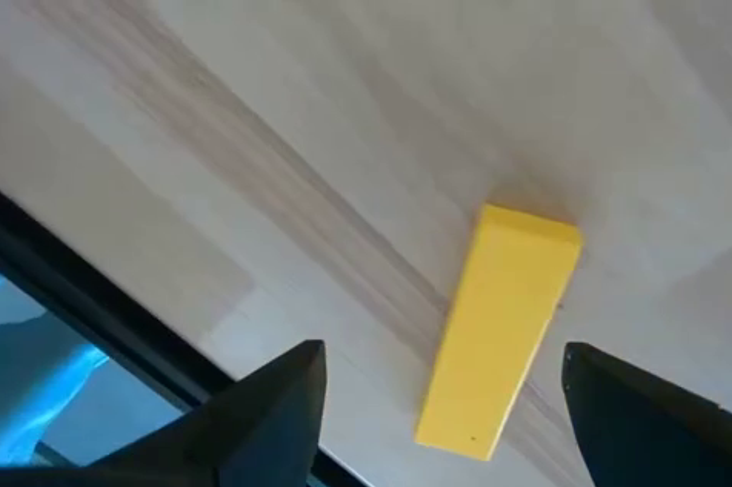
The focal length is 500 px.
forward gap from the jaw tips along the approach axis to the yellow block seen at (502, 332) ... 3.6 cm.
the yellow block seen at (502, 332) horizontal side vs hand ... Right.
